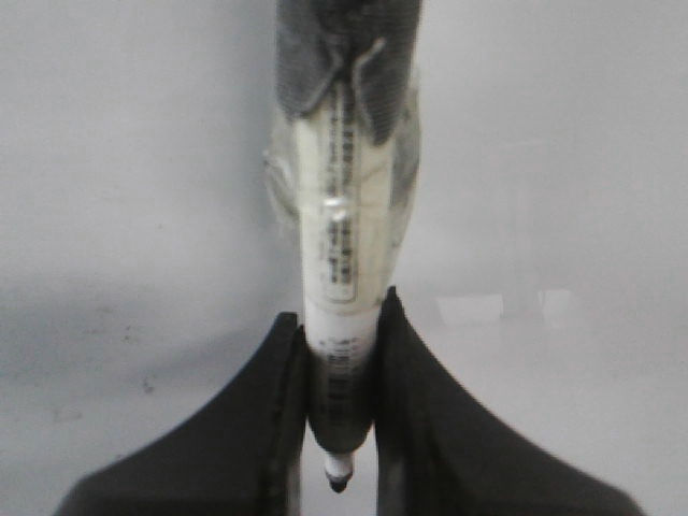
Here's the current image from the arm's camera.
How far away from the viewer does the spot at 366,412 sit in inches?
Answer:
The camera is 4.7 inches from the spot at 366,412.
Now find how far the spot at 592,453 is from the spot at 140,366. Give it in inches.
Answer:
It comes to 6.0 inches.
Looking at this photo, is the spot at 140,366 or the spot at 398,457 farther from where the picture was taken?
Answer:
Farther: the spot at 140,366
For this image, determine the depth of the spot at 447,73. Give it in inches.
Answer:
The camera is 4.5 inches from the spot at 447,73.
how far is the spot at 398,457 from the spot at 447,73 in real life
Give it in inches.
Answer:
3.0 inches or so.
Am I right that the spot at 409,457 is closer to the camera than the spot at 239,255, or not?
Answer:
Yes
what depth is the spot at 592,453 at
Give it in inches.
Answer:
The spot at 592,453 sits about 7.3 inches away.
